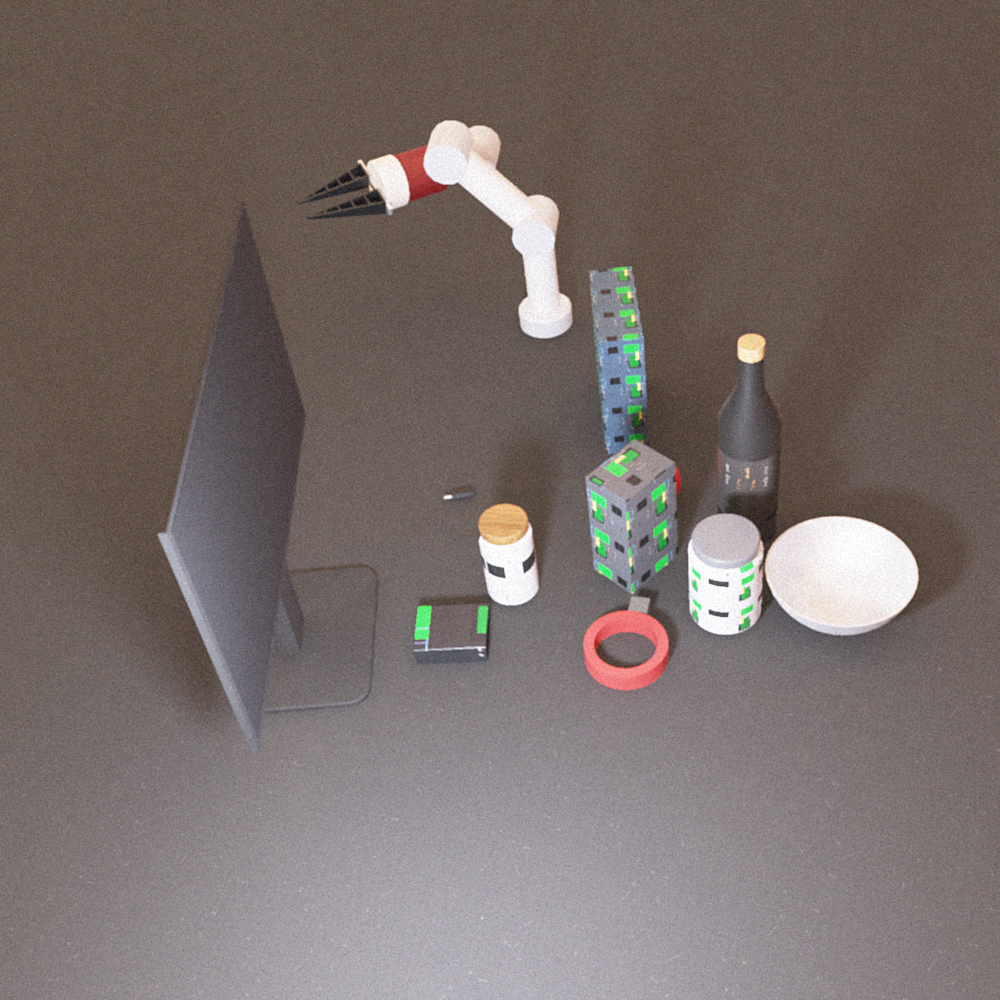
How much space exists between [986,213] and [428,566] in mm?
1118

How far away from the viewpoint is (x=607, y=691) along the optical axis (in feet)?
5.04

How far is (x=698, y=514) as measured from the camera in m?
1.72

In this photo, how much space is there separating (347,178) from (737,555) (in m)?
0.91

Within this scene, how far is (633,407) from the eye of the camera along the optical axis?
5.788 ft

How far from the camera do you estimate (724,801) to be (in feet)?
4.64

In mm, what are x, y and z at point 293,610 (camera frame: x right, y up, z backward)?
(-252, -135, -1604)

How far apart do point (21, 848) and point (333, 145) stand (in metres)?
1.52

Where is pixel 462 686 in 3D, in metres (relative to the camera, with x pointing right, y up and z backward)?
(-0.045, -0.223, -1.567)

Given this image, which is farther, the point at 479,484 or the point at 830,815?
the point at 479,484

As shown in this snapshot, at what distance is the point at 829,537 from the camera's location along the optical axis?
1.62 metres

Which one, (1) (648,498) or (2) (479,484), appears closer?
(1) (648,498)

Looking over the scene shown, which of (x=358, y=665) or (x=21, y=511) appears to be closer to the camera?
(x=358, y=665)

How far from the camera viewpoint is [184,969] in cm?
135.0

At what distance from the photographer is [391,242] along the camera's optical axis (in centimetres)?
226.7

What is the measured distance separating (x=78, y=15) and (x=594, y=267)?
169.3 centimetres

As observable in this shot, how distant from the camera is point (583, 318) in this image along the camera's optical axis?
2051mm

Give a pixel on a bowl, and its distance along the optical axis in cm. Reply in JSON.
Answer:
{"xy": [841, 574], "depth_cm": 161.6}
